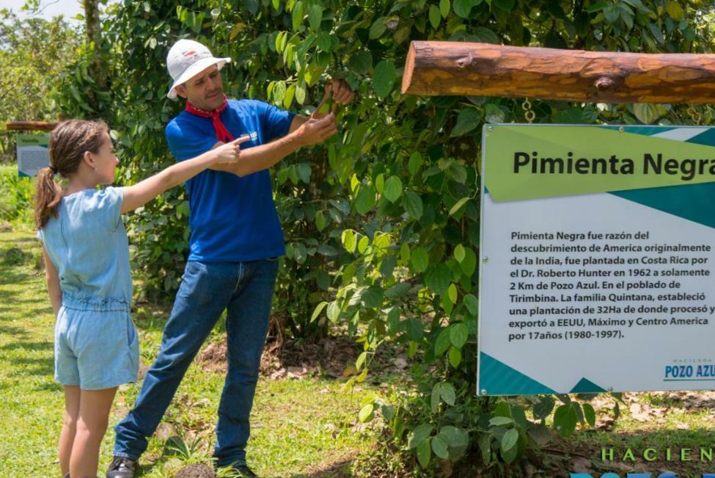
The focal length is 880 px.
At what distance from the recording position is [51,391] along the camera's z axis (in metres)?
5.70

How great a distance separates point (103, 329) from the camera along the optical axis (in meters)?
3.40

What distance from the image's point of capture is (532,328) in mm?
2518

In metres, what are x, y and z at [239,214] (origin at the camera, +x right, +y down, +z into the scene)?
(-0.54, -0.11, 4.03)

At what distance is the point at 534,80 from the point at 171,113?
4.91 m

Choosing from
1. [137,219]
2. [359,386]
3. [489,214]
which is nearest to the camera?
[489,214]

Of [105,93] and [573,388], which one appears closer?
[573,388]

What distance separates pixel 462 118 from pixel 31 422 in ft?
10.7

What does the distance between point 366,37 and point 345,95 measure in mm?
251

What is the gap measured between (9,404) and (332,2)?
10.9ft

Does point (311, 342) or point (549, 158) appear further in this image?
point (311, 342)

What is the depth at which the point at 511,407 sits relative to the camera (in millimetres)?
3445

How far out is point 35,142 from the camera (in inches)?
454

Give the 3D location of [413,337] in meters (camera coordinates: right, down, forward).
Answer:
(0.23, 0.40, 3.54)

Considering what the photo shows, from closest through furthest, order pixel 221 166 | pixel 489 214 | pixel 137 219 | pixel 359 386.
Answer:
pixel 489 214 < pixel 221 166 < pixel 359 386 < pixel 137 219

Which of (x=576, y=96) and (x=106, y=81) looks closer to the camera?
(x=576, y=96)

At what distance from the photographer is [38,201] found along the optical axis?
341cm

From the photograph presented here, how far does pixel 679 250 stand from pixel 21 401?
169 inches

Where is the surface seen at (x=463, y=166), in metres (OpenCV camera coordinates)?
(0.39, -0.27, 3.26)

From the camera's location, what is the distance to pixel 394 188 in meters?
3.28

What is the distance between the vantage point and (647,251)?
2526 millimetres

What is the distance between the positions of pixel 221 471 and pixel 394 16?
7.04ft

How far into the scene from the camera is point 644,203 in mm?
2513
